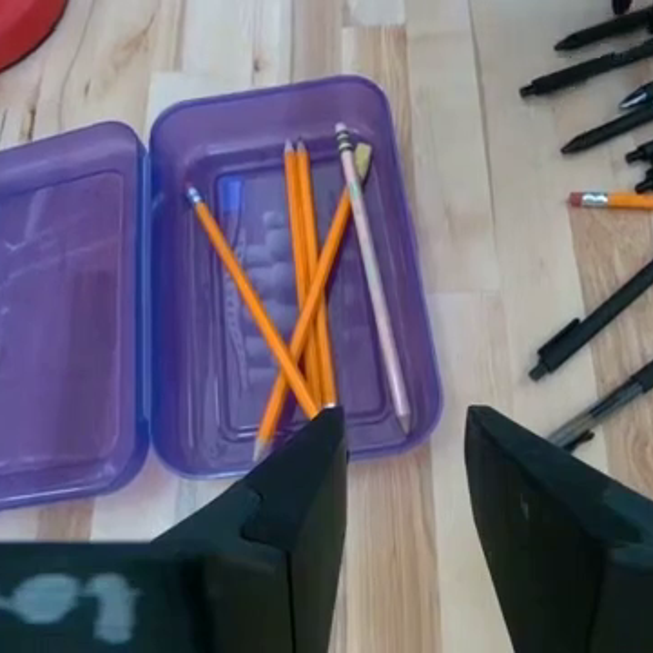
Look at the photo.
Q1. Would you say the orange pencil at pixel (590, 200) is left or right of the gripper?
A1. Should be right.

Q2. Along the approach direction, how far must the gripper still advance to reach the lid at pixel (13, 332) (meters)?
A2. 0.222 m along the approach axis.

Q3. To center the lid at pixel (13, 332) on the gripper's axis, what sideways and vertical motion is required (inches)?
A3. The sideways and vertical offset from the gripper's axis to the lid at pixel (13, 332) is 8.3 in to the left and 2.4 in down.

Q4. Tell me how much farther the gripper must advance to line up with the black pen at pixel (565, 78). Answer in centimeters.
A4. It's 30.3 cm.

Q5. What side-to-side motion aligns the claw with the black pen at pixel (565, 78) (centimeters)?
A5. Roughly 11.9 cm to the right for the black pen at pixel (565, 78).

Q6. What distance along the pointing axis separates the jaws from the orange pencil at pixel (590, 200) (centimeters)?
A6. That'd be 24.8 cm.

